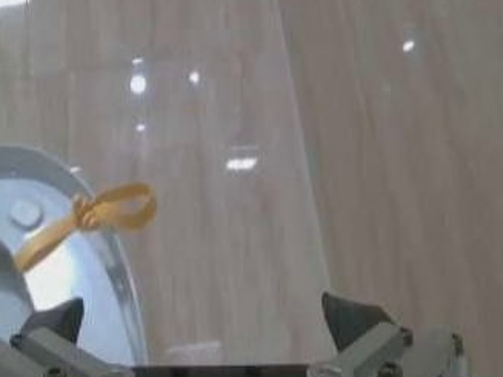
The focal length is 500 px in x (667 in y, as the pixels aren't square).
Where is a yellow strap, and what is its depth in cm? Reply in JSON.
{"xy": [100, 213], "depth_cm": 51.9}
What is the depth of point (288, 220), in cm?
81.6
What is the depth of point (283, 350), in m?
0.747
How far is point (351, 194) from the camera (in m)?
0.667
